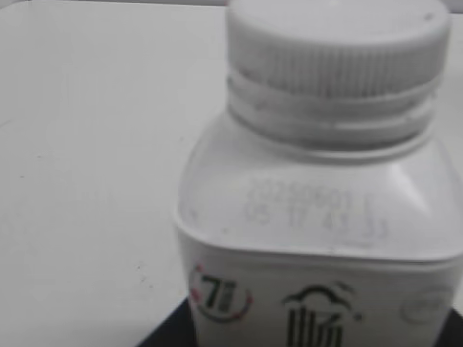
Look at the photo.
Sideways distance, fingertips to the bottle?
left by 0.5 cm
